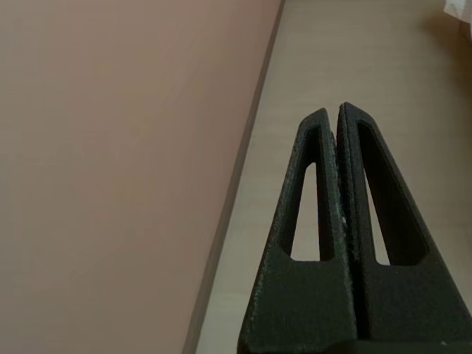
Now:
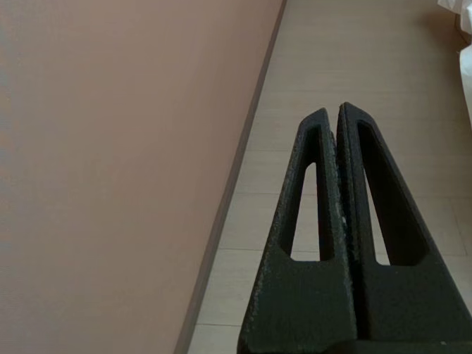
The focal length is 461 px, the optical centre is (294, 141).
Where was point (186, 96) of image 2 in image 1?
[169, 131]
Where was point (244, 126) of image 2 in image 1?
[240, 148]
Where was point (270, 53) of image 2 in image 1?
[267, 64]
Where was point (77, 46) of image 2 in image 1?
[14, 102]
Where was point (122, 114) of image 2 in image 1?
[83, 171]
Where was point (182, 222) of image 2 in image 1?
[167, 274]
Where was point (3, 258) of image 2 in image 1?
out of view
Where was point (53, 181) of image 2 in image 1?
out of view
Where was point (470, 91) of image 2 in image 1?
out of view
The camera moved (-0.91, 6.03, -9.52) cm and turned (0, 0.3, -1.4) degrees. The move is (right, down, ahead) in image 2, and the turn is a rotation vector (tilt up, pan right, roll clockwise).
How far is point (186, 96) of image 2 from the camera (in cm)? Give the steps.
Same point in image 1: (169, 131)
Lens distortion: small
Corrected for the turn = (169, 131) rotated by (0, -0.3, 1.4) degrees = (167, 128)
Disparity in y = 128 - 96 = 32 px
Pixels from centre = 128 - 141 = -13 px
Depth = (focal length × move down - pixels from centre × move ahead) / disparity = (461 × 6.03 - (-13) × (-9.52)) / 32 = (2779.83 - 123.76) / 32 = 2656.07 / 32 = 83.0 cm
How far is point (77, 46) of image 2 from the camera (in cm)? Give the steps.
Same point in image 1: (14, 102)
Lens distortion: small
Corrected for the turn = (14, 102) rotated by (0, -0.3, 1.4) degrees = (12, 95)
Disparity in x = 12 - 77 = -65 px
Pixels from centre = 12 - 294 = -282 px
Depth = (focal length × move right - pixels from centre × move ahead) / disparity = (461 × (-0.91) - (-282) × (-9.52)) / (-65) = (-419.51 - 2684.64) / (-65) = -3104.15 / (-65) = 47.8 cm
